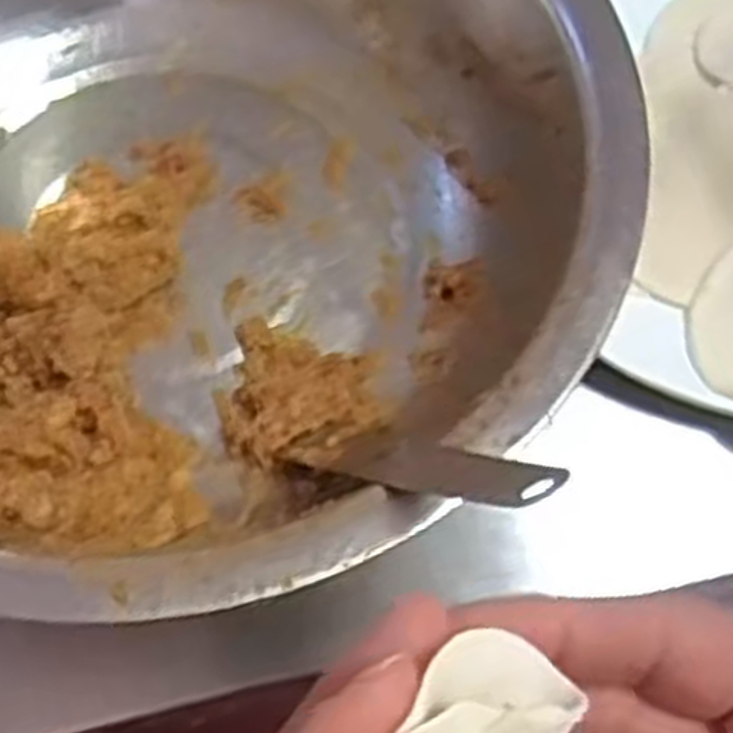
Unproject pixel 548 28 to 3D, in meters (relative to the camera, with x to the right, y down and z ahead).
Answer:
(0.056, -0.105, 0.346)

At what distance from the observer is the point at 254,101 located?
1.377ft

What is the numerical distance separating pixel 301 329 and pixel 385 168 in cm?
7.0

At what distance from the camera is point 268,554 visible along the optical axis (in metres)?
0.26

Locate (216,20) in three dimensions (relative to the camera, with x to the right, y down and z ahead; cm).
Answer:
(-5.8, -13.4, 42.3)

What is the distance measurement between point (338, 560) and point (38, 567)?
0.07 metres

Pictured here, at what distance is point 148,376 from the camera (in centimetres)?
37.1

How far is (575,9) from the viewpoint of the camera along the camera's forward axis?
34.0 cm

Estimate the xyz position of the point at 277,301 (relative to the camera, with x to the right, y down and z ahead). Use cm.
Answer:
(-3.1, -2.3, 38.5)

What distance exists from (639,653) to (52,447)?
0.17 metres

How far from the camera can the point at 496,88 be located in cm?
37.3

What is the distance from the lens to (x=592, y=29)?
1.106 feet

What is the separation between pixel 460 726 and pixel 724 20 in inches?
12.61

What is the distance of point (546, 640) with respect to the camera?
0.24 metres

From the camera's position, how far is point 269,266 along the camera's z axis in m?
0.39

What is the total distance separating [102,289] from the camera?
0.37 metres
